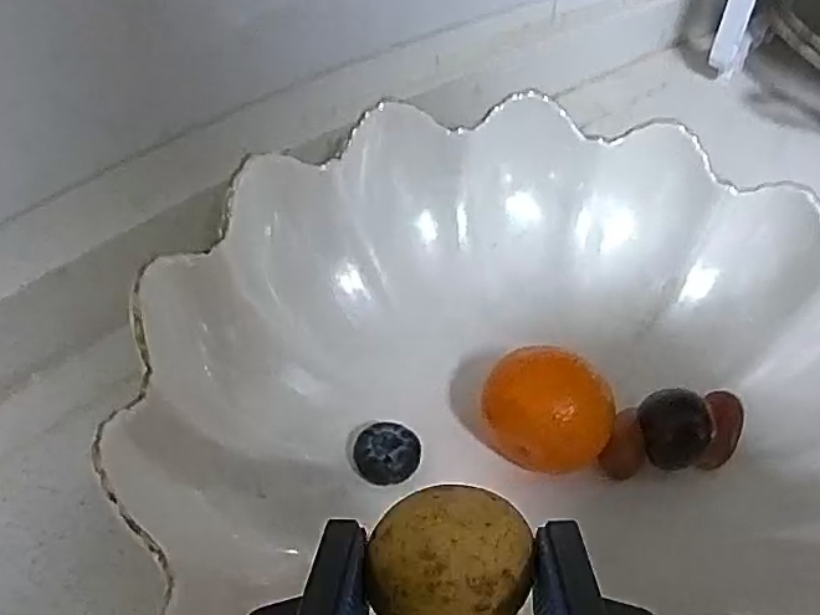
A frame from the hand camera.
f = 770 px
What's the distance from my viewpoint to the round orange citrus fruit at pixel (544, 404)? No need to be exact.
The depth is 0.24 m.
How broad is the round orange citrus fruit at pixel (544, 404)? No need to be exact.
About 0.04 m, judging by the image.
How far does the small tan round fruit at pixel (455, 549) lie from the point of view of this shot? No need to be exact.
That's 0.11 m.
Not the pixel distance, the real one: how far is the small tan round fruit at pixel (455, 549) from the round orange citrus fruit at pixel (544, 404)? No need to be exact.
Close to 0.14 m.
